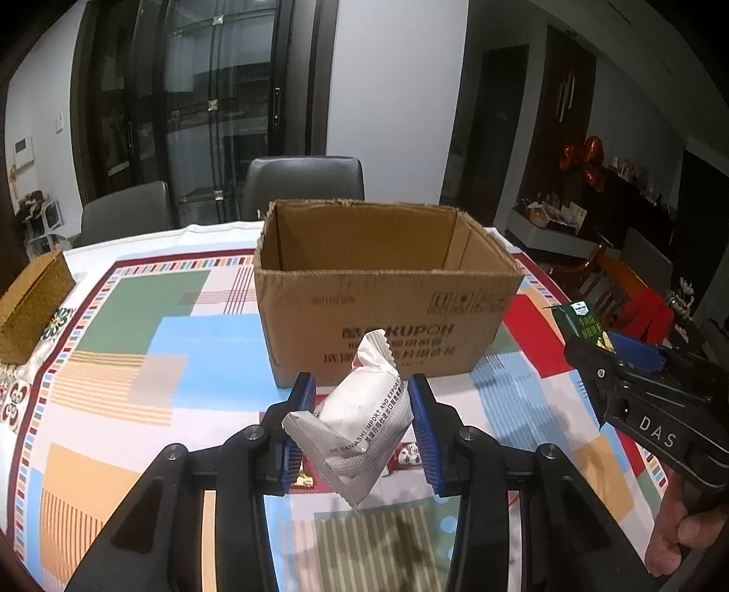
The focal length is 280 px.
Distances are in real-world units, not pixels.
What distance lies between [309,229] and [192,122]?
1350 millimetres

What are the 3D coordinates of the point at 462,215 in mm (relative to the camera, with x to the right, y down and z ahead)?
(126, -117, 320)

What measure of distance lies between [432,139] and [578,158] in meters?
1.766

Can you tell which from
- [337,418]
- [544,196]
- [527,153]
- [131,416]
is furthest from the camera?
[544,196]

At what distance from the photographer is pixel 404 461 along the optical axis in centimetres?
21.7

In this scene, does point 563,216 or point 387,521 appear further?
point 563,216

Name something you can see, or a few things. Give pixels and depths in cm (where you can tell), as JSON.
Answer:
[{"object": "woven box", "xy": [32, 301]}, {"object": "green packet", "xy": [586, 326], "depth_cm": 14.3}, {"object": "open cardboard box", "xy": [392, 332]}, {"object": "white snack packet", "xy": [360, 424], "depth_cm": 9.0}, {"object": "red-white candy", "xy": [408, 456], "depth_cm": 22.0}]

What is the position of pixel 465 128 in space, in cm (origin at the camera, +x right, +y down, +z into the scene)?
(129.1, -224.5, 277.9)

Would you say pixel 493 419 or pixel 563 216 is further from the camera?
pixel 563 216

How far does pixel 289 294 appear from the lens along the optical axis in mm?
199

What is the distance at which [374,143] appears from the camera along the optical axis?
1129 mm

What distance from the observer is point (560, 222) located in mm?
1857

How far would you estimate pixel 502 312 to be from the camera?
247mm

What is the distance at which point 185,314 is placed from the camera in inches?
13.97

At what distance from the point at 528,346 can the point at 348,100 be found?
119.1 centimetres

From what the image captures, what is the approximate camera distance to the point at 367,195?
4.256ft

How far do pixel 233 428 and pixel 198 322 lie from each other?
0.578ft

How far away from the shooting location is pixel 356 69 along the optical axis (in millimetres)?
880
